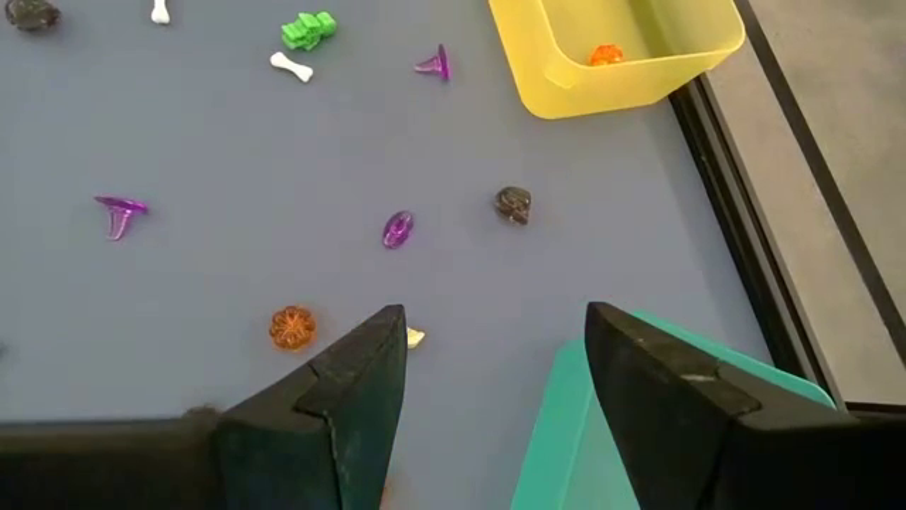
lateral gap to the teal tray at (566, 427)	right: 4.4 cm
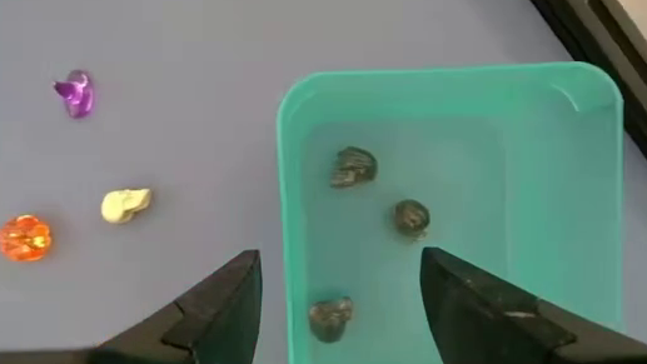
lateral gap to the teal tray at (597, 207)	right: 10.3 cm
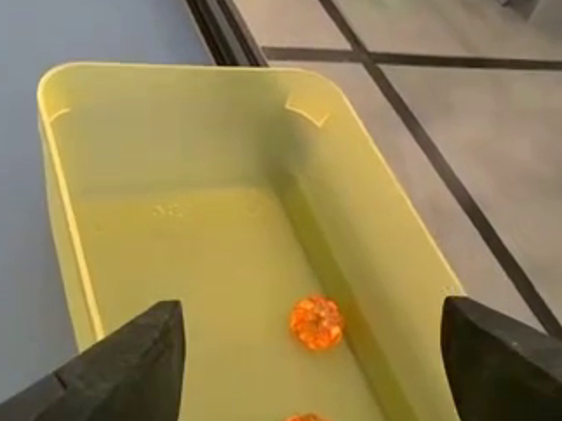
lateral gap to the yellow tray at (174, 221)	left: 4.9 cm
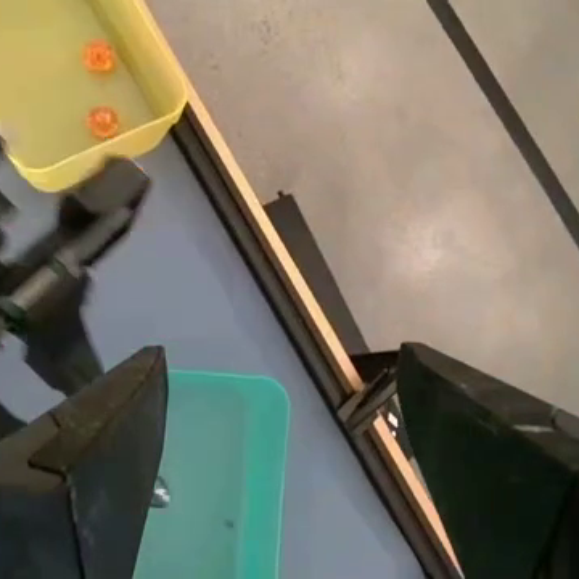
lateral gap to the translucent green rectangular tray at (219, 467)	left: 1.9 cm
